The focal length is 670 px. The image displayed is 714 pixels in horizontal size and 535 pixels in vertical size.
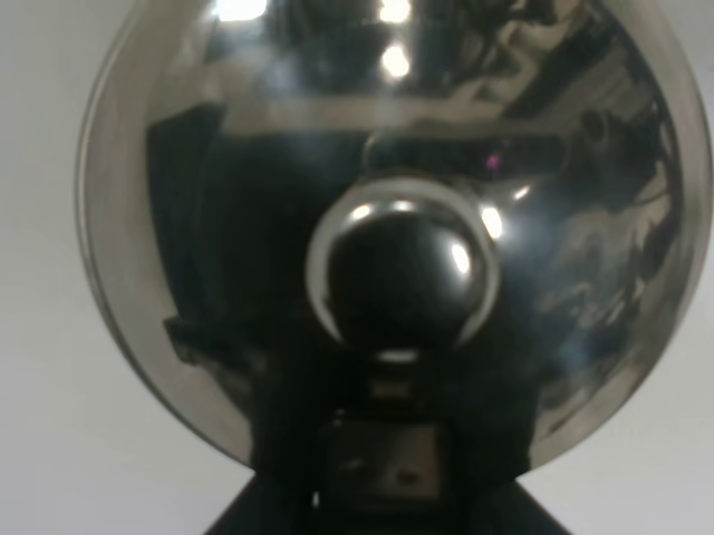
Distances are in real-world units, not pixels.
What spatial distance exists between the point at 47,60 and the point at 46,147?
3.7cm

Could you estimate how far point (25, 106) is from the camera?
0.28 meters

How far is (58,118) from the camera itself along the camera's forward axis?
0.965 feet

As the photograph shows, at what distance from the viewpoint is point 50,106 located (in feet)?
0.96

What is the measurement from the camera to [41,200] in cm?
29.0

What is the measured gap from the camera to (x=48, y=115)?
29.1cm

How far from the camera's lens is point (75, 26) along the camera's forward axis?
0.981 feet

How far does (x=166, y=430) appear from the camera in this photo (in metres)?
0.33

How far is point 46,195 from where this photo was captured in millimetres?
291

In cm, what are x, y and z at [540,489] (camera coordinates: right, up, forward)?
(11.3, -13.8, 43.2)

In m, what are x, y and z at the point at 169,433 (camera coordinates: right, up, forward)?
(-0.094, -0.078, 0.331)

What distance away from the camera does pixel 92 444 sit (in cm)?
31.7

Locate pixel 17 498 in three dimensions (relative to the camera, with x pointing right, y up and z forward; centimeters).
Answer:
(-15.8, -10.4, 31.3)
